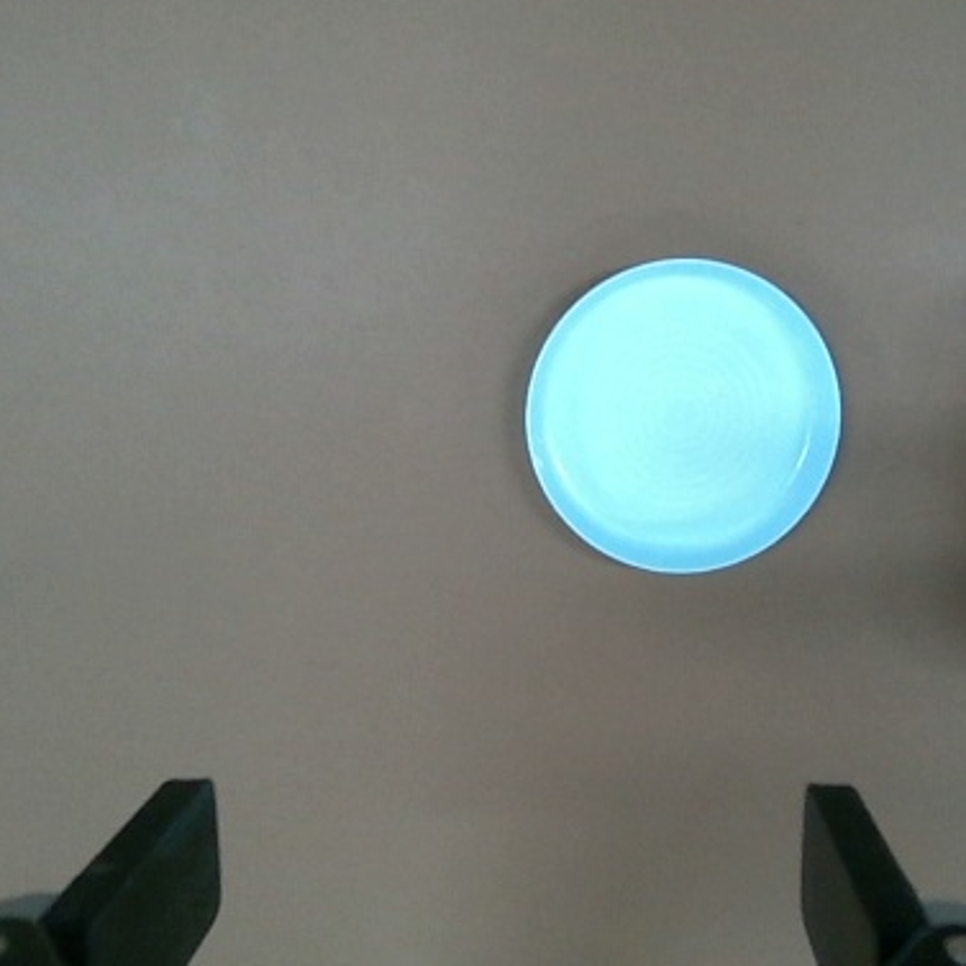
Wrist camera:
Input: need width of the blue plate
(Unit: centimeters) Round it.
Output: My estimate is 19 cm.
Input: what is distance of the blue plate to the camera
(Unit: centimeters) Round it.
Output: The camera is 60 cm from the blue plate.
